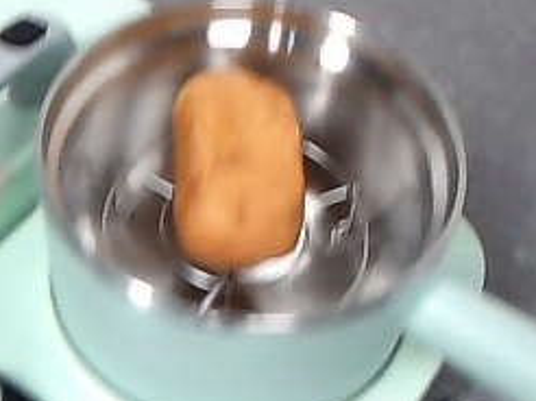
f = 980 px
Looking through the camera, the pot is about 32.0cm away.
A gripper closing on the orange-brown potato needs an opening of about 4.7cm.
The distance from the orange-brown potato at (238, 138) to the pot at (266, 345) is 8.2cm.
